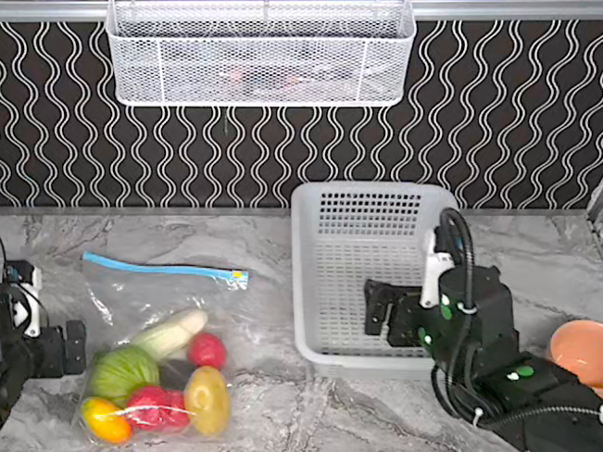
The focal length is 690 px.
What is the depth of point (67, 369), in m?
0.861
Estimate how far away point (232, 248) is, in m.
1.188
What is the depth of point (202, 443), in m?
0.953
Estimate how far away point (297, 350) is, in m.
0.930
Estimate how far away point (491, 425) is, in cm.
62.7
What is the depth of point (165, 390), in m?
0.922
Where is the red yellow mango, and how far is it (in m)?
(99, 418), 0.878 m
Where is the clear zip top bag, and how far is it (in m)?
(164, 355), 1.019 m
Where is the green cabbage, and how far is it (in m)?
(122, 367), 0.920 m
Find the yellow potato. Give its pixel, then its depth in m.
(207, 390), 0.912 m
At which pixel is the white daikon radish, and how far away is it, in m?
(164, 339), 1.016 m
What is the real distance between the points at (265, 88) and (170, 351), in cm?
39.8
